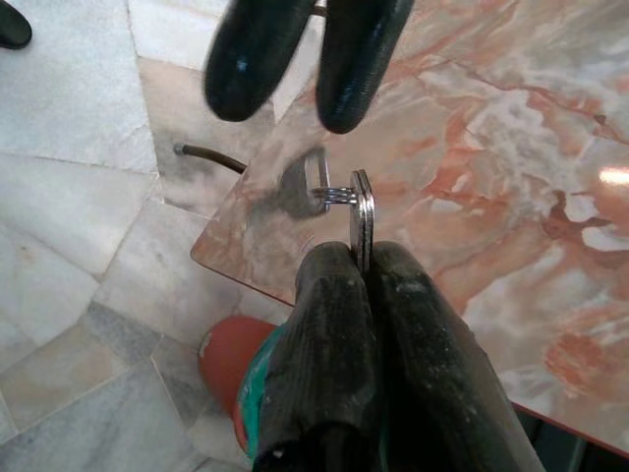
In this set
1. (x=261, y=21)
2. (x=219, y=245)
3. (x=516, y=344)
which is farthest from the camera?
(x=219, y=245)

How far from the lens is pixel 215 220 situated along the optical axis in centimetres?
67.4

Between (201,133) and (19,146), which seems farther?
(201,133)

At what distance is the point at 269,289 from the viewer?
0.50 m

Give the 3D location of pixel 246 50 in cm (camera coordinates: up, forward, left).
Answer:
(4.9, 10.4, 1.8)

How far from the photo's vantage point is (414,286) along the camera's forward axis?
0.07 metres

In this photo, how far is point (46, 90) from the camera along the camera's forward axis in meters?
0.71

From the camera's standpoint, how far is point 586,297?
0.971ft

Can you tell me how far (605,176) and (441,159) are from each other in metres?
0.16

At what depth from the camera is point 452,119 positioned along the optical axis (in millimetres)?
480

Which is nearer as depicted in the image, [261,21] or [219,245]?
[261,21]

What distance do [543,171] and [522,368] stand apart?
19.0cm

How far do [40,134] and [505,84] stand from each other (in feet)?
2.49

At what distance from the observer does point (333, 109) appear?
0.426 ft

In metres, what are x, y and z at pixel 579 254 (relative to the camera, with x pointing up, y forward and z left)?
(-0.014, 0.315, -0.212)

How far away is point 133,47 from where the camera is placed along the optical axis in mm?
785

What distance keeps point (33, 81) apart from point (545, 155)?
810mm

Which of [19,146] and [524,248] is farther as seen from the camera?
[19,146]

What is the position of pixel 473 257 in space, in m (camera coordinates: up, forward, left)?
(-0.020, 0.365, -0.147)

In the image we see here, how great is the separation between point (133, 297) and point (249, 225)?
392mm

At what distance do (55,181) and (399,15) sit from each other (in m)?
0.79

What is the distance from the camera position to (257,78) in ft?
0.35

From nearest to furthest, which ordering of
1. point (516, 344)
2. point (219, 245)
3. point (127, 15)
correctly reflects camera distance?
point (516, 344) < point (219, 245) < point (127, 15)
